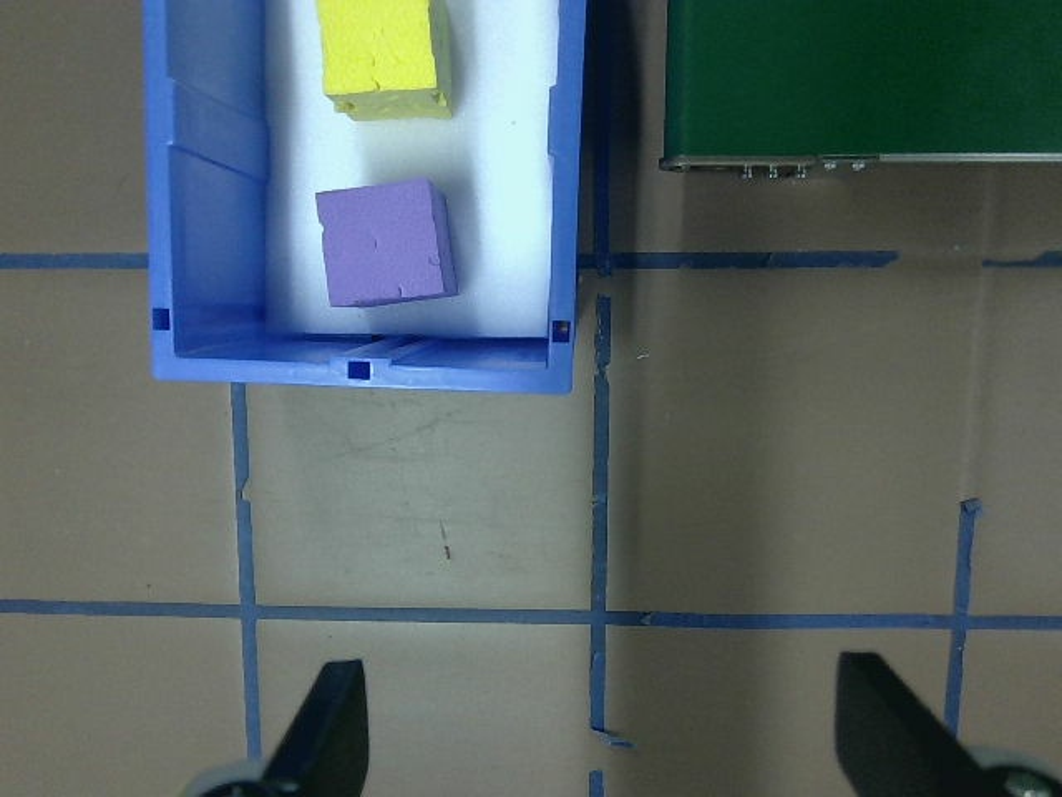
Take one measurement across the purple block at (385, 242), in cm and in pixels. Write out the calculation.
Real span ≈ 6.2 cm
Edges: (378, 185), (393, 302)
Span in the image = √((393 − 378)² + (302 − 185)²) = 118 px
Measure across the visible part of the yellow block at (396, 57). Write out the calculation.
Real span ≈ 6.5 cm
Edges: (322, 61), (448, 55)
Span in the image = √((448 − 322)² + (61 − 55)²) = 126 px
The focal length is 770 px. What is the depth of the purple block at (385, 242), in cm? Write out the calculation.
Depth = focal length × real span ÷ span in the image = 770 × 6.2 ÷ 118 = 40.5 cm
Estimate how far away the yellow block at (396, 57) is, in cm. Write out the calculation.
Depth = focal length × real span ÷ span in the image = 770 × 6.5 ÷ 126 = 39.7 cm
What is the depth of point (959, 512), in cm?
48.9
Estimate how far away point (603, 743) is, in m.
0.525
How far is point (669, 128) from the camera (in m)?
0.400
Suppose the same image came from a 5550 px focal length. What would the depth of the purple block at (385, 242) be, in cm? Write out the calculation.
Depth = focal length × real span ÷ span in the image = 5550 × 6.2 ÷ 118 = 291.6 cm
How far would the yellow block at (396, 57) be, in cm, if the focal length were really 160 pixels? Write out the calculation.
Depth = focal length × real span ÷ span in the image = 160 × 6.5 ÷ 126 = 8.3 cm
